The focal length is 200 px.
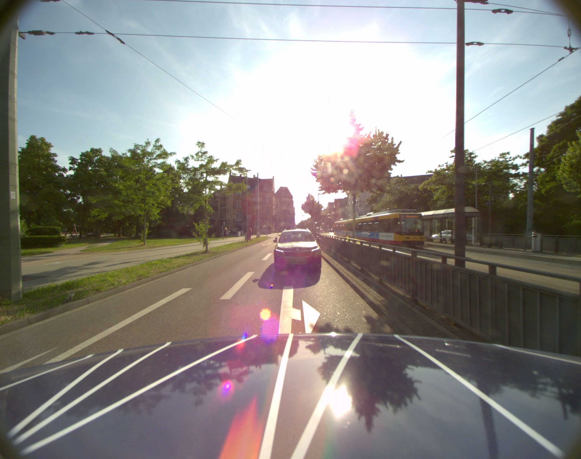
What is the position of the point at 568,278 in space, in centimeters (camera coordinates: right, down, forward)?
(943, 160, 696)

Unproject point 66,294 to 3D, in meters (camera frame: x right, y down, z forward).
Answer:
(-5.80, 1.62, 5.25)

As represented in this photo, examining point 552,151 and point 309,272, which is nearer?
point 309,272

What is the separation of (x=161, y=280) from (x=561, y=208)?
4308 cm

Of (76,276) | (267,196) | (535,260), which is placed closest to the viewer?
(76,276)

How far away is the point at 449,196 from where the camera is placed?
29190mm

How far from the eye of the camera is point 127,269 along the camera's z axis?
849cm

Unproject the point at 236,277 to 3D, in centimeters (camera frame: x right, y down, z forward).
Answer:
(-201, 165, 745)

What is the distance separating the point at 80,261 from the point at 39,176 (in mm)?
21518

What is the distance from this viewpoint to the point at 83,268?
8482 millimetres

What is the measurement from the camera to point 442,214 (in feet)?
54.7

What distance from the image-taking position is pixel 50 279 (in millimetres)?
6818

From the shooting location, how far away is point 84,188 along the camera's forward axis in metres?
29.3

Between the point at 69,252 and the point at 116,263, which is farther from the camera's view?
the point at 69,252

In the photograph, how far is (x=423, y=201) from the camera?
130ft

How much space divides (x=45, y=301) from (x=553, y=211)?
37.5m

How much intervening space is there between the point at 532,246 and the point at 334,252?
37.1ft

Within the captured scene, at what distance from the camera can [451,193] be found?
3043 cm

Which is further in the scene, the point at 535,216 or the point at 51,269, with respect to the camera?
the point at 535,216

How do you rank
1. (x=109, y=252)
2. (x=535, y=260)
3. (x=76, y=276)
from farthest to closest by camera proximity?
(x=109, y=252)
(x=535, y=260)
(x=76, y=276)

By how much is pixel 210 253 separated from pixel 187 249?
388 cm

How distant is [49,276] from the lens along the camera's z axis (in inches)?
283

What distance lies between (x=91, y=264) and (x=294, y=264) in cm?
969
